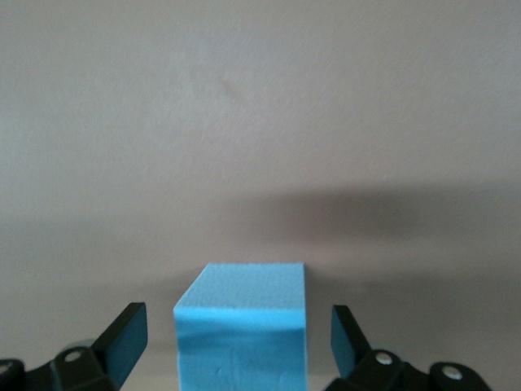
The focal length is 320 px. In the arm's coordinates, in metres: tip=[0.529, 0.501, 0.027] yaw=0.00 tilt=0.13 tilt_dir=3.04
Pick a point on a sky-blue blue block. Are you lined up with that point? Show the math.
Sky-blue blue block: at (239, 317)
Going straight down, the gripper lands at: (241, 311)
Error right in the picture ≈ 0.005 m
Error up in the picture ≈ 0.013 m
Picture right, in the arm's axes = (cos(yaw), sin(yaw)) = (cos(0.00), sin(0.00)) = (1.000, 0.000)
Picture up, in the arm's axes = (-sin(yaw), cos(yaw)) = (0.000, 1.000)
Move = error right × picture right + error up × picture up = 0.005 × (1.000, 0.000) + 0.013 × (0.000, 1.000) = (0.005, 0.013) m
Goal = tip + move = (0.529, 0.501) + (0.005, 0.013) = (0.534, 0.514) m
Distance to move = √(0.005² + 0.013²) = 0.014 m
Lined up (within 0.02 m)? 0.014 < 0.02, so yes
